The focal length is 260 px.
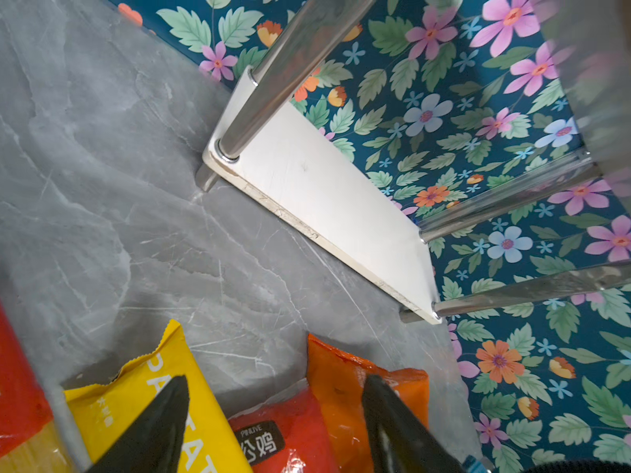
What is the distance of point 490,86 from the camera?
53.4 centimetres

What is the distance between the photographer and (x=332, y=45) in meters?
0.193

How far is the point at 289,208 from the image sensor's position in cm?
32.9

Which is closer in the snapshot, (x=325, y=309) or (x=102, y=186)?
(x=102, y=186)

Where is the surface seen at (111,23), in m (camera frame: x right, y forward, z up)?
(-0.266, 0.313, 0.261)

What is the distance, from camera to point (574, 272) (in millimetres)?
432

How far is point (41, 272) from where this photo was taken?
18.3cm

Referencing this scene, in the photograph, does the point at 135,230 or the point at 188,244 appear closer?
the point at 135,230

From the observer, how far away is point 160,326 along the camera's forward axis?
23.4cm

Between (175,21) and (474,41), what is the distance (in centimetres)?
46.8

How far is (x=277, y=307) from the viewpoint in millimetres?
346

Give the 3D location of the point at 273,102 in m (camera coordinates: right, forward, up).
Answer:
(-0.039, 0.231, 0.111)

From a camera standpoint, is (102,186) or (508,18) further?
(508,18)

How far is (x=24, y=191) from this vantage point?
0.627 feet

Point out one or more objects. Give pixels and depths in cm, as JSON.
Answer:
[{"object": "orange bag", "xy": [338, 380], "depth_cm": 31.9}]

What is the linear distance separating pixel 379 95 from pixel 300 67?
0.360 meters

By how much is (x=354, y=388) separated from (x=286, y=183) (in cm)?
25.0

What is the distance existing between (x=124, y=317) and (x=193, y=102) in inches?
11.59
